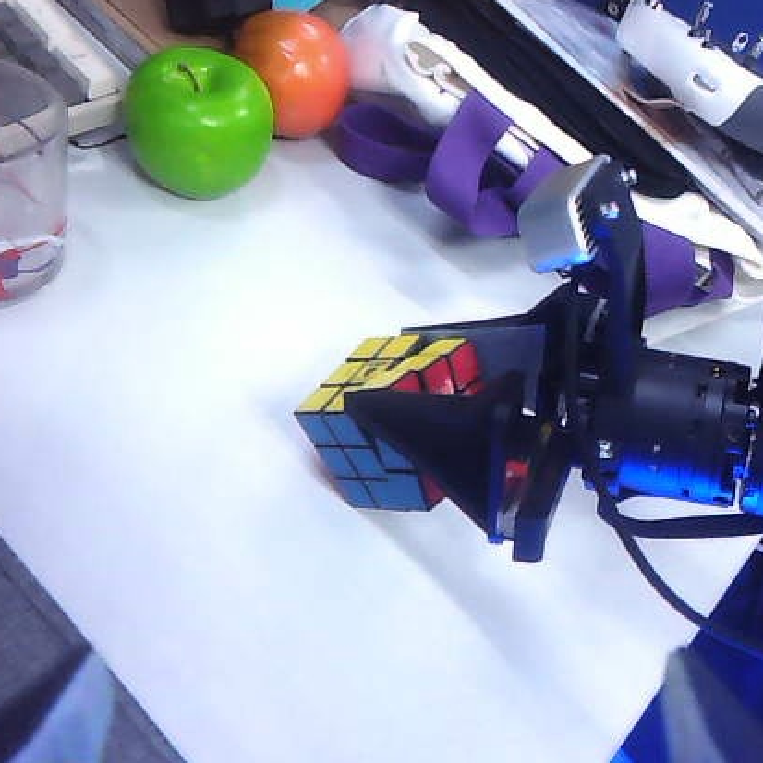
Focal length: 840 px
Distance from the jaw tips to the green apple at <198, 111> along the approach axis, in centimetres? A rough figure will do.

38 centimetres

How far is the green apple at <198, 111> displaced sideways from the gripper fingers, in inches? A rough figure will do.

5 inches left

